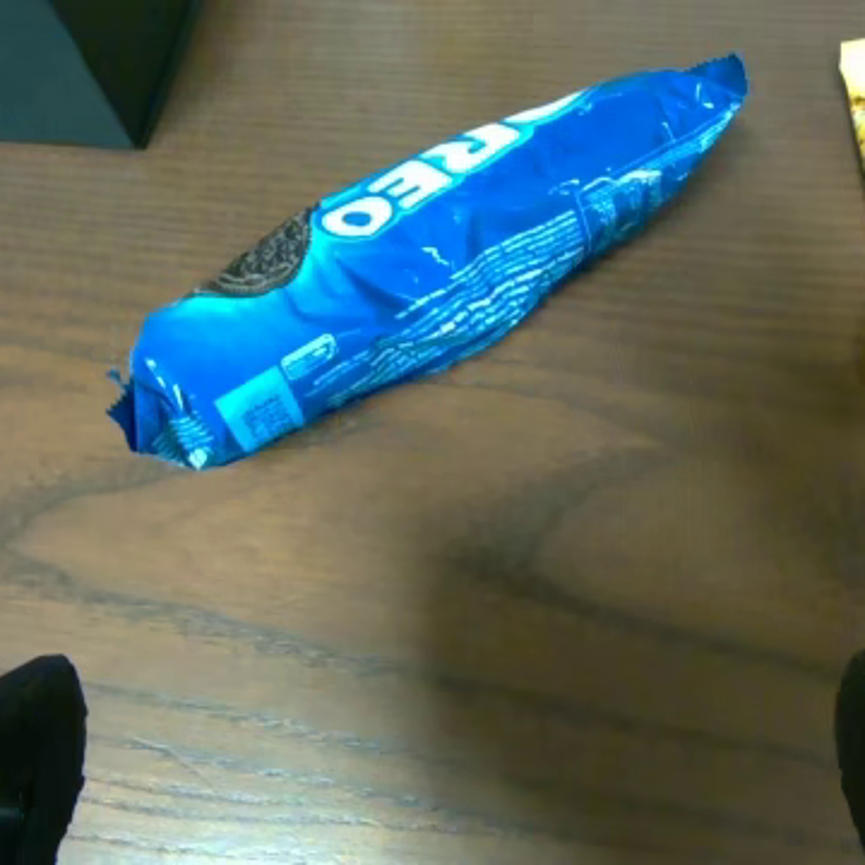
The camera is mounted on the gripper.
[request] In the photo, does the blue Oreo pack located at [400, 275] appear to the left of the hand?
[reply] Yes
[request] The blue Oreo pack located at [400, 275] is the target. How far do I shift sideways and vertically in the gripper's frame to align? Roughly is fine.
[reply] It's 1 inch left and 1 inch up.
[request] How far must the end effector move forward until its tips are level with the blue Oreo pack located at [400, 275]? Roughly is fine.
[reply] Around 5 inches to go.
